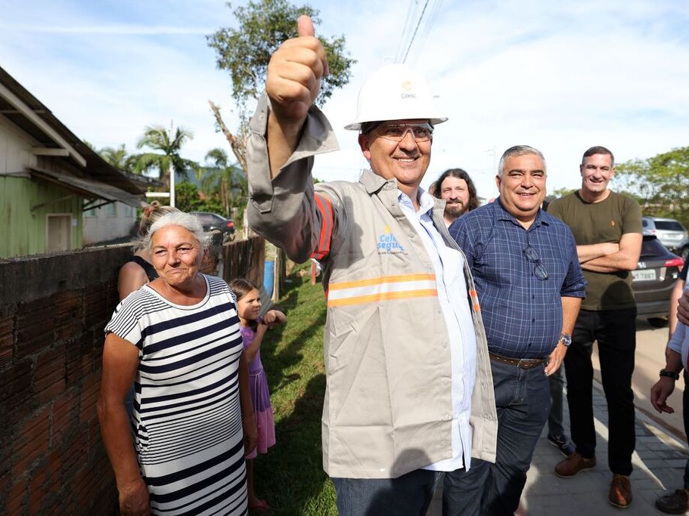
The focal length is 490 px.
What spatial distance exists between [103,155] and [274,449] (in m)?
46.7

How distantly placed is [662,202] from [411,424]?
28.3 meters

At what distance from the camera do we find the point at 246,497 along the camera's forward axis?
2.55m

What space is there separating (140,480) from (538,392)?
2.06 m

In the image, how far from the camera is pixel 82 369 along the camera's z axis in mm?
2602

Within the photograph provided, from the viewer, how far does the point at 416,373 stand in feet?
5.21

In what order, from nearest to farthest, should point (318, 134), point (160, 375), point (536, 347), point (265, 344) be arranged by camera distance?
1. point (318, 134)
2. point (160, 375)
3. point (536, 347)
4. point (265, 344)

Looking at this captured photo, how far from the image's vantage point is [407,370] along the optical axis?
158 cm

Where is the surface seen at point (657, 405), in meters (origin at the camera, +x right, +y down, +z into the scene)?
(1.85, 0.87, 2.87)

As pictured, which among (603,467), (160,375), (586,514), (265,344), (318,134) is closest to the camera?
(318,134)

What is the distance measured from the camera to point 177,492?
2.18m

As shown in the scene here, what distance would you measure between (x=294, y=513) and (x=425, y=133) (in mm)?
2636

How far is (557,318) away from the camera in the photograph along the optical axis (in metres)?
2.71

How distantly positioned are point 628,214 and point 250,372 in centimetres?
305

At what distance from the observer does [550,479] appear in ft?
12.0

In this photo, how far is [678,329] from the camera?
9.14 ft

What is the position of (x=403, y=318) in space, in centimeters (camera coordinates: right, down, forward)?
(19, 20, 158)

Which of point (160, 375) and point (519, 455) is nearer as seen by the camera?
point (160, 375)

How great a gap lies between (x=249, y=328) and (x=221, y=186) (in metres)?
36.0

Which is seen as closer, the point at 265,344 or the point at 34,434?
the point at 34,434

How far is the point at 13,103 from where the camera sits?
8.51m

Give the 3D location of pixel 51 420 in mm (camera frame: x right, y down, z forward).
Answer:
(-1359, 755, 2281)

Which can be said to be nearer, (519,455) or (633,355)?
(519,455)
